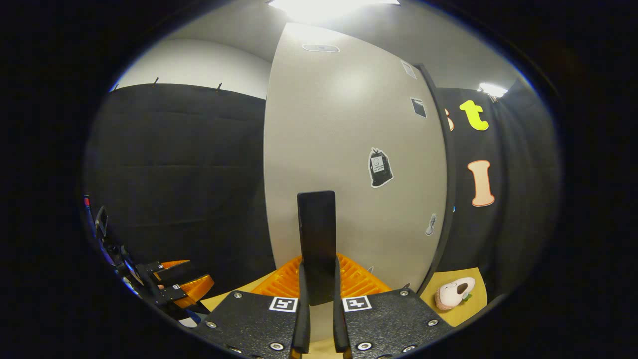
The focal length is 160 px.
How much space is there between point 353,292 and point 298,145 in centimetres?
15.3

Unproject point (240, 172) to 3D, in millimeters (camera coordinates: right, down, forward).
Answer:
(-447, -68, 815)

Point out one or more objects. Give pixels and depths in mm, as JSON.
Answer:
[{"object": "cabinet door", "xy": [344, 149], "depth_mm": 163}]

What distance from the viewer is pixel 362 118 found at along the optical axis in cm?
16.8

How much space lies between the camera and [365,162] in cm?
17.1

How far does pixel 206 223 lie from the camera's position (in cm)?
61.1

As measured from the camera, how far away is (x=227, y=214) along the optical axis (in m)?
0.73

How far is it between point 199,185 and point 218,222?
0.755ft

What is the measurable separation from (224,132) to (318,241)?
854 millimetres

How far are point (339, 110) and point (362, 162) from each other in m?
0.07

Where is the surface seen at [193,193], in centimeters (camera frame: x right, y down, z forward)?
(-59.4, 5.2, 57.2)

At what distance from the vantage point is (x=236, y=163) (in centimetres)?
79.0

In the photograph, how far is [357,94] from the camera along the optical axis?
16.8 centimetres

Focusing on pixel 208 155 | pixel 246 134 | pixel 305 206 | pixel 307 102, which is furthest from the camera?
pixel 246 134

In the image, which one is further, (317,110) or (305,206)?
(317,110)

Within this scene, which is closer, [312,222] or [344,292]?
[344,292]

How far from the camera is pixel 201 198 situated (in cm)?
60.6

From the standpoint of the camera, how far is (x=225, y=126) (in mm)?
699
